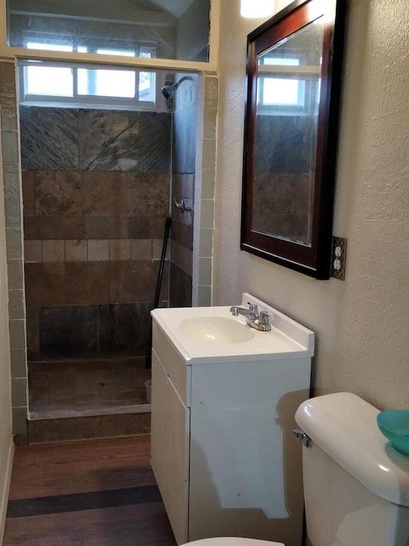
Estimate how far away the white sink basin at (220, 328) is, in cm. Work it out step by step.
Opposite edges: (180, 328), (251, 331)
Actual span: about 27.8 cm
Span in the image = sqrt((251 - 180)^2 + (331 - 328)^2) = 71 px
Focal length: about 510 px
Depth = focal length * actual span / span in the image = 510 * 27.8 / 71 = 199.7 cm
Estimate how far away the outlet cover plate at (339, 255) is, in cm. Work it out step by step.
Opposite edges: (339, 237), (337, 279)
Actual span: about 12.3 cm
Span in the image = sqrt((339 - 337)^2 + (279 - 237)^2) = 42 px
Depth = focal length * actual span / span in the image = 510 * 12.3 / 42 = 149.4 cm
